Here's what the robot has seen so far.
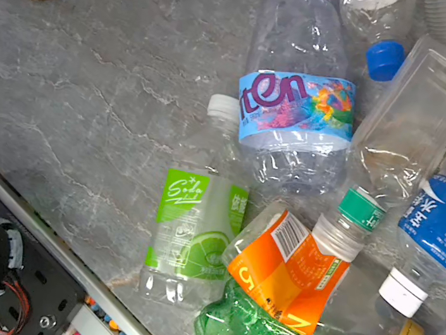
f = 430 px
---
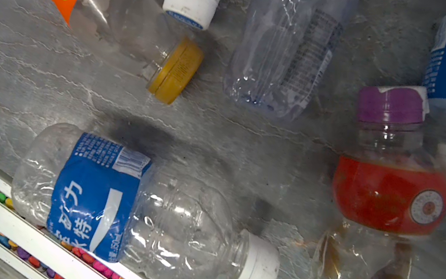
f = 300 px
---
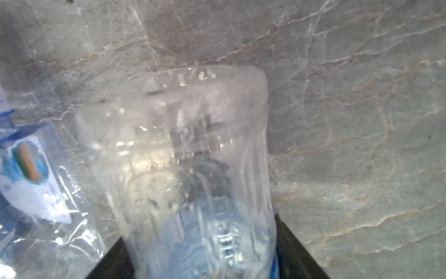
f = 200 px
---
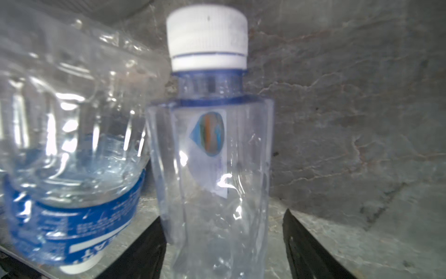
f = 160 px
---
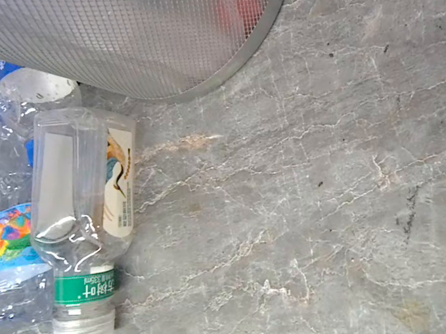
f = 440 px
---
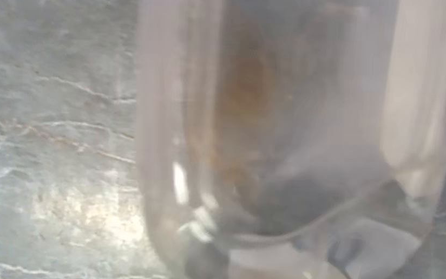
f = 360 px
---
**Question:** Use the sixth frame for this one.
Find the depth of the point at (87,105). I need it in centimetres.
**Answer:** 12.2 centimeters.

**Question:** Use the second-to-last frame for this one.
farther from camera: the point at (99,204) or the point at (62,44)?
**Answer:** The point at (99,204).

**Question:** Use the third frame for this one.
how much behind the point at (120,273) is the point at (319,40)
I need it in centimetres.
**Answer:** 2.2 centimeters.

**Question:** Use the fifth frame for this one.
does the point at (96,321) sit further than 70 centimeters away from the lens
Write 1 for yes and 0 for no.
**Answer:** 0

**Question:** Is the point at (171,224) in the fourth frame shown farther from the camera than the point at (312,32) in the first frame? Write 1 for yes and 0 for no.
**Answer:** 0

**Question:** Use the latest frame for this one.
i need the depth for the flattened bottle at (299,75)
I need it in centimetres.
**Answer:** 11.2 centimeters.

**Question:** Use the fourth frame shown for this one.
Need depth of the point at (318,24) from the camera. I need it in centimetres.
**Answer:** 7.7 centimeters.

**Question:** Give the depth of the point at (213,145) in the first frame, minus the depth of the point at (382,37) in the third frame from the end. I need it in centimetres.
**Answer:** 28.7 centimeters.

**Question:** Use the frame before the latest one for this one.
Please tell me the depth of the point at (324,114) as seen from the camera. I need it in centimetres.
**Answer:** 30.8 centimeters.

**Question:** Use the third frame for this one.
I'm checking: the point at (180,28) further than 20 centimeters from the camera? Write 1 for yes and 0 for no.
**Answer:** 0

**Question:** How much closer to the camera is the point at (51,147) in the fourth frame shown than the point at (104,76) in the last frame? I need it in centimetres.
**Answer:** 5.4 centimeters.

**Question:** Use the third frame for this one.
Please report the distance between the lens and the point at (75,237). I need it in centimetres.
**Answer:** 13.8 centimeters.

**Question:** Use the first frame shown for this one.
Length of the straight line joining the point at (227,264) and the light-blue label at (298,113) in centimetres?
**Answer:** 11.9 centimeters.

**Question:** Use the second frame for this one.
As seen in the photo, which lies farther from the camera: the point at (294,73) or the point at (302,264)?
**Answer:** The point at (302,264).

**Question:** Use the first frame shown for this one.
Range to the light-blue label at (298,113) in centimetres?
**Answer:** 33.2 centimeters.

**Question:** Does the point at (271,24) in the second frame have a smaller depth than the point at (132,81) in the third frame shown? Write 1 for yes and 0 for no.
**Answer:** 0

